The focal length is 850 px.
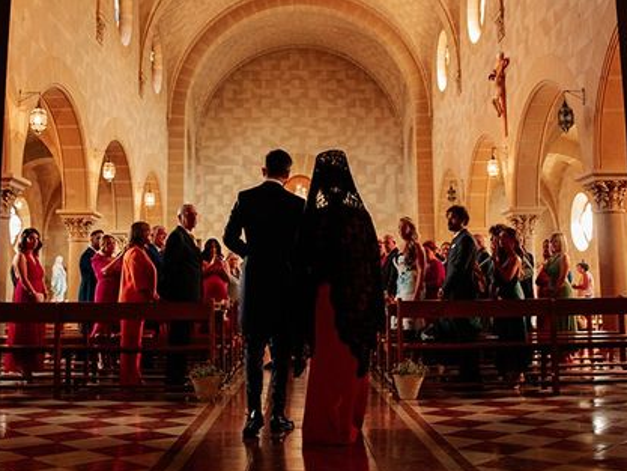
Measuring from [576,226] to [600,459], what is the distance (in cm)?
1888

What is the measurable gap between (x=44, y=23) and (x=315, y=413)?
8.53 metres

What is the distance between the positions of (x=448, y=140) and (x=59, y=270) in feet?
30.2

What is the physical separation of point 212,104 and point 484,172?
11168mm

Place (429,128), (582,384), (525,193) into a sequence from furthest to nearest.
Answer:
(429,128)
(525,193)
(582,384)

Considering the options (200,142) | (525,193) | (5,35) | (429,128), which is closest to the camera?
(5,35)

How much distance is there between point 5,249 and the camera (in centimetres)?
1221

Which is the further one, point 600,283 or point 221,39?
point 221,39

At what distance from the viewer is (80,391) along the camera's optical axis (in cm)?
788

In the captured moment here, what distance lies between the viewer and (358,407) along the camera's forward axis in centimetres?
524

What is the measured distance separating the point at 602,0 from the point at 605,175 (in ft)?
7.38

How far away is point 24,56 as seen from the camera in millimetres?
10940

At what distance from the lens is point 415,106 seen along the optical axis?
21991 mm

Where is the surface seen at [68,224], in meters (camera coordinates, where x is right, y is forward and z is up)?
(-4.24, 14.60, 0.18)

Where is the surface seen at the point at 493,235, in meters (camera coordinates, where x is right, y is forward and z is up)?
(1.94, 9.15, 0.00)

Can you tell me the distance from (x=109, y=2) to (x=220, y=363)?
873 centimetres

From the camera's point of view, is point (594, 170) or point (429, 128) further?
point (429, 128)

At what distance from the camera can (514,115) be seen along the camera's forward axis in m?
13.8

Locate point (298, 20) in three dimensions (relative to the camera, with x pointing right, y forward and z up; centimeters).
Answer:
(-43, 2384, 613)

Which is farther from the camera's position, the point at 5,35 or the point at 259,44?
the point at 259,44

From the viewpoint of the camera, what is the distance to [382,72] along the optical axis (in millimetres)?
25205

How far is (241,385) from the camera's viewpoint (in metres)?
8.56

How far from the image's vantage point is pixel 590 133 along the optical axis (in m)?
10.9
